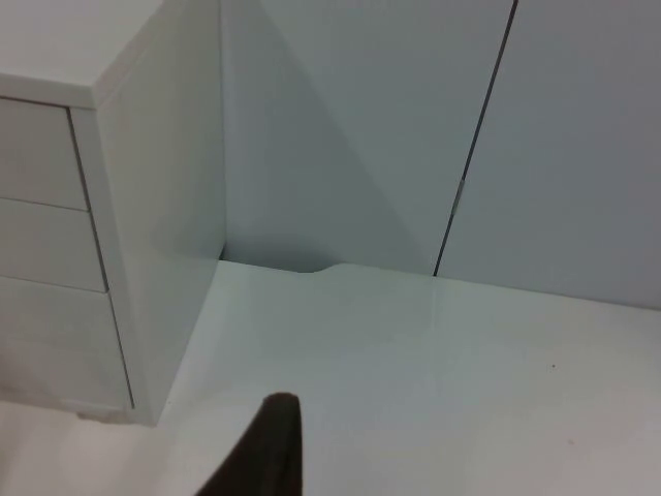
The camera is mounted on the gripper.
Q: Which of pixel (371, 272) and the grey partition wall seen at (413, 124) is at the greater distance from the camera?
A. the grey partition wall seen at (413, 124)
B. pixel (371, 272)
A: B
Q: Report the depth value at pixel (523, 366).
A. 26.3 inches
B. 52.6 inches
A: A
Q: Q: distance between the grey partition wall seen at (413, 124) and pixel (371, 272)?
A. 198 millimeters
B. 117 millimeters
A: A
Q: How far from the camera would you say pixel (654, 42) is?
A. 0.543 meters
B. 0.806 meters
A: A
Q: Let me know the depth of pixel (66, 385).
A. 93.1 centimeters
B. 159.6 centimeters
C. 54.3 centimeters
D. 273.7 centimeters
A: C
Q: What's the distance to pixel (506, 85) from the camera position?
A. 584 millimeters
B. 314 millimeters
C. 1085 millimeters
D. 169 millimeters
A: A
